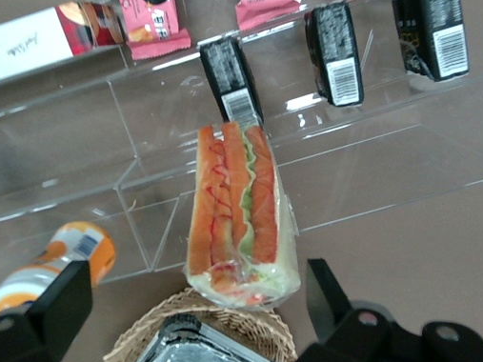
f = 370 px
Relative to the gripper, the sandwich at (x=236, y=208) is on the right.
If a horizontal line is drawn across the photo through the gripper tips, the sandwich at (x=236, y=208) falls above it.
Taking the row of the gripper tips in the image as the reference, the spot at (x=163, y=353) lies below it.
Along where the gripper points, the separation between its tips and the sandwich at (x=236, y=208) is 45 mm.
